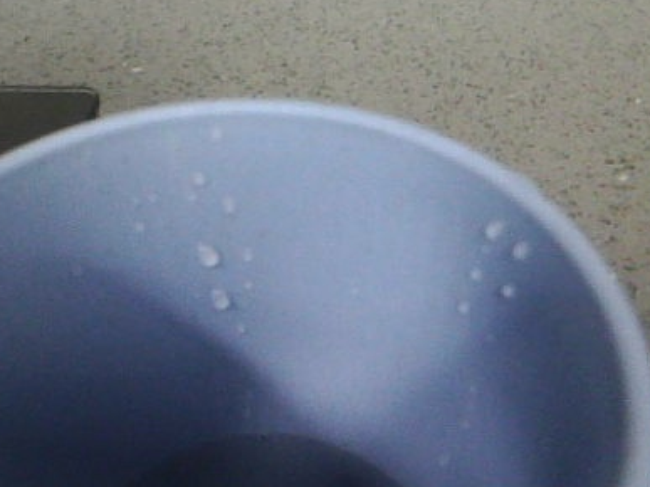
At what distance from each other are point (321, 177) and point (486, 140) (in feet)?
0.632

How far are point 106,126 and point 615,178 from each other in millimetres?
213

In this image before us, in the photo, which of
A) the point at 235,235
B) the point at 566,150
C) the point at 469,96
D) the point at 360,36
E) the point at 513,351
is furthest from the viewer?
the point at 360,36

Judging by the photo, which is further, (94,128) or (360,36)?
(360,36)

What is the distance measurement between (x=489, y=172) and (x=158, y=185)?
0.154 ft

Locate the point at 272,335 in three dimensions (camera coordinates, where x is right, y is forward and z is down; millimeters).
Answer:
(-9, 136, 15)

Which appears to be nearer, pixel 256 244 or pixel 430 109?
pixel 256 244

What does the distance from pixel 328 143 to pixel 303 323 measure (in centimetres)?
3.3

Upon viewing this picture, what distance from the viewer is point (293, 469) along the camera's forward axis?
0.480 ft

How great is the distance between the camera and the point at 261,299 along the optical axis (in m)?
0.132

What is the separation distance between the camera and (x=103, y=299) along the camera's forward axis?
121mm

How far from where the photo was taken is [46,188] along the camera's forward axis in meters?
0.110

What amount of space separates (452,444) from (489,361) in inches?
0.74

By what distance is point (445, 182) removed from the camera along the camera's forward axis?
0.110 metres

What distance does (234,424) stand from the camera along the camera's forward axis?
144 millimetres

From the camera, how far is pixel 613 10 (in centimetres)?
37.6

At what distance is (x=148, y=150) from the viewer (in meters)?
0.115

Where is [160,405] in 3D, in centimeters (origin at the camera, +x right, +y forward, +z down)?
(-2.7, 13.6, 2.7)

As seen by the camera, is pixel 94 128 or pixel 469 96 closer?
pixel 94 128

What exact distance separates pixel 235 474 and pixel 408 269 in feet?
0.176

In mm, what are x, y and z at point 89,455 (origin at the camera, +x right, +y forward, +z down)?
(-36, 127, 33)

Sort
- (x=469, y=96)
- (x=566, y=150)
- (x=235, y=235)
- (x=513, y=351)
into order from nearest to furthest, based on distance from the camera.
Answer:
(x=513, y=351) → (x=235, y=235) → (x=566, y=150) → (x=469, y=96)

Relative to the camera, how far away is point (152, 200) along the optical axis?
4.67 inches
